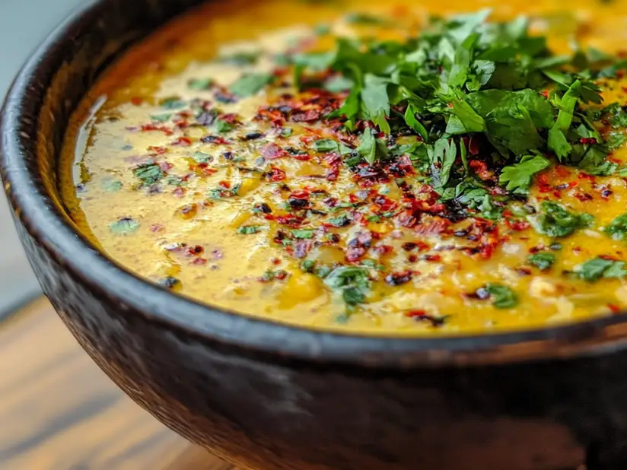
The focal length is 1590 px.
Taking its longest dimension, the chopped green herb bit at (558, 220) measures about 0.4 inches.
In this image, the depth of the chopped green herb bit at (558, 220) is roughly 10.8 inches.
